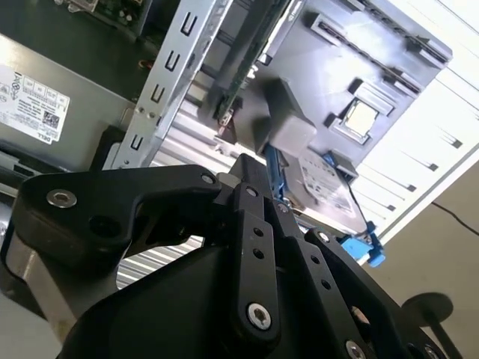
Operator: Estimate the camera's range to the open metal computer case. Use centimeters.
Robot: 22.9
